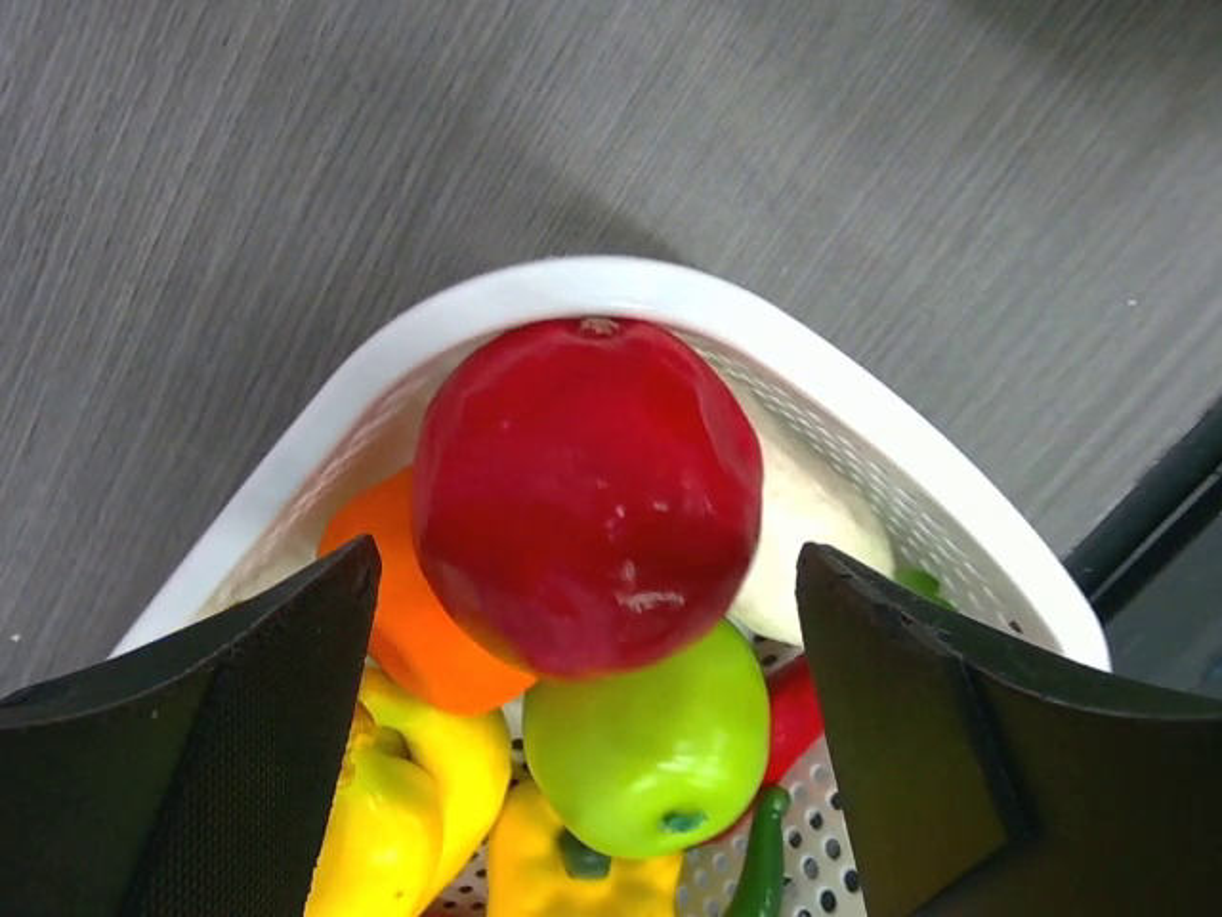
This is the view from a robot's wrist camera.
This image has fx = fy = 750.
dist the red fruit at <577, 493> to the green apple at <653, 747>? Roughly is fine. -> 4 in
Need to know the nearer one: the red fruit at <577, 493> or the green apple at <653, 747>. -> Looks like the red fruit.
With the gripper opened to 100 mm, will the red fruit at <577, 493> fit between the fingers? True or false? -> true
